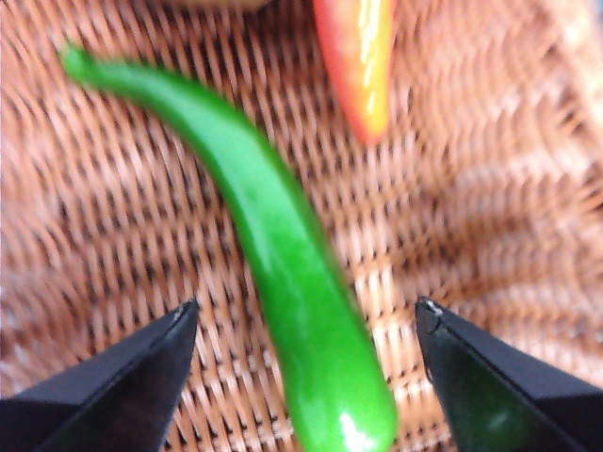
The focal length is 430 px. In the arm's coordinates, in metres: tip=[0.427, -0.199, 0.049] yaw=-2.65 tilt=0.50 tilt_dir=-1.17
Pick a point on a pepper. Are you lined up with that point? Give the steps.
Pepper: at (292, 272)
Where the gripper would land: (308, 313)
Offset right in the picture ~ -0.005 m
Offset up in the picture ~ 0.013 m
Picture right, in the arm's axes = (cos(yaw), sin(yaw)) = (cos(-2.65), sin(-2.65)) = (-0.882, -0.472)
Picture up, in the arm's axes = (-sin(yaw), cos(yaw)) = (0.472, -0.882)
Move = offset right * picture right + offset up * picture up = -0.005 * (-0.882, -0.472) + 0.013 * (0.472, -0.882) = (0.011, -0.009) m
Goal = tip + move = (0.427, -0.199) + (0.011, -0.009) = (0.438, -0.208) m
Length of the move = sqrt(0.011**2 + (-0.009)**2) = 0.014 m
Lined up (within 0.02 m)? 0.014 < 0.02, so yes
